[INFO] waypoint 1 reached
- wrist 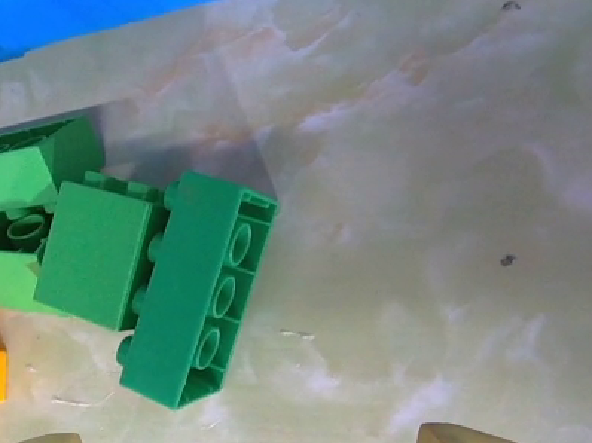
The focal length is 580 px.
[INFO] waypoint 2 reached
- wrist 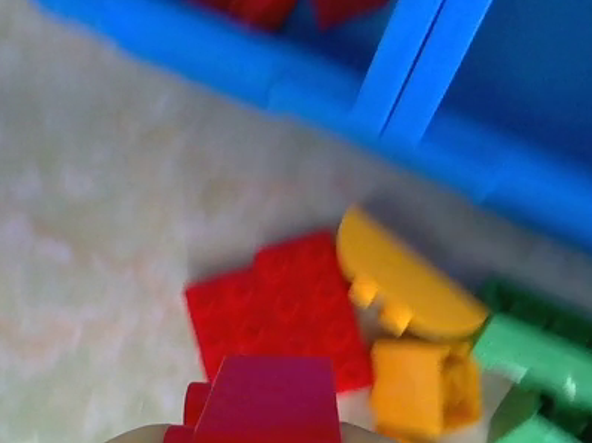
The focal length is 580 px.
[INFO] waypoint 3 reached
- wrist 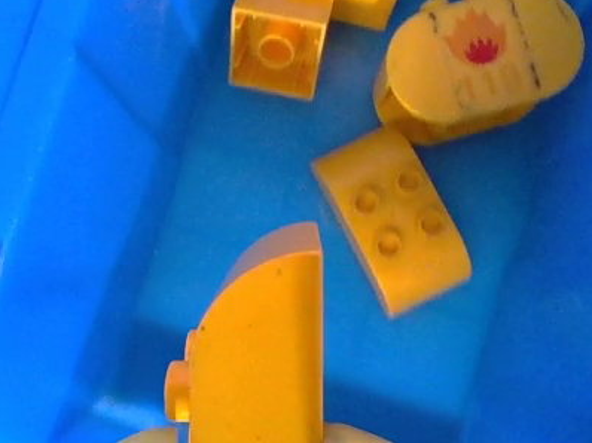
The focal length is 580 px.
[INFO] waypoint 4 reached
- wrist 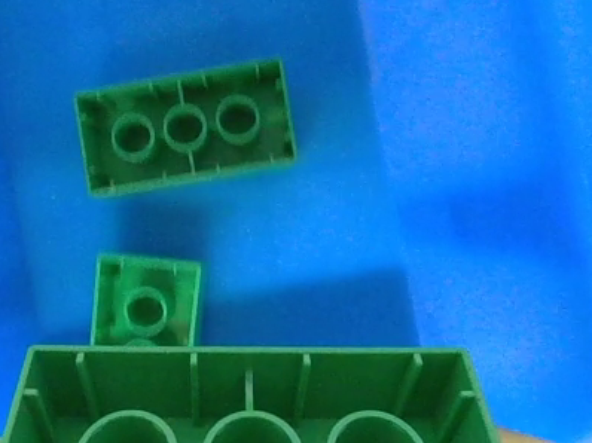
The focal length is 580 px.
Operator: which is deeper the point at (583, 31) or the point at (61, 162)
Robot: point at (61, 162)
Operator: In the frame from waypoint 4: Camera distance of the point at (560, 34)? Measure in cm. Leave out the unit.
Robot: 8.9
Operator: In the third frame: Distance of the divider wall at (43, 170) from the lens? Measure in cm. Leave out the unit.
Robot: 11.5
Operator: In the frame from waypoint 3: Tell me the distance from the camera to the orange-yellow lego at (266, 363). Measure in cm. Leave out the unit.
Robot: 8.0
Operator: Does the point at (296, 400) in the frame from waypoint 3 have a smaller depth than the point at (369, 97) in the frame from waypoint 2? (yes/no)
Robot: Yes
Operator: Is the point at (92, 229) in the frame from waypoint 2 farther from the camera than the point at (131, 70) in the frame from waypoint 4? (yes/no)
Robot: Yes
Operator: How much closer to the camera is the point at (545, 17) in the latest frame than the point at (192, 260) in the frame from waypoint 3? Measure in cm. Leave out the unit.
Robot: 12.8
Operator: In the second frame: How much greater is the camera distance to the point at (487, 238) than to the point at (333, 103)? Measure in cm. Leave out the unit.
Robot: 5.1
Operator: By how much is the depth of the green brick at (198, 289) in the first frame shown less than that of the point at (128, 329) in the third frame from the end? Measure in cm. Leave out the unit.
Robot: 9.3
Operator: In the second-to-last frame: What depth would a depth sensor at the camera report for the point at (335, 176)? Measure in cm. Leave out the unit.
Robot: 20.6
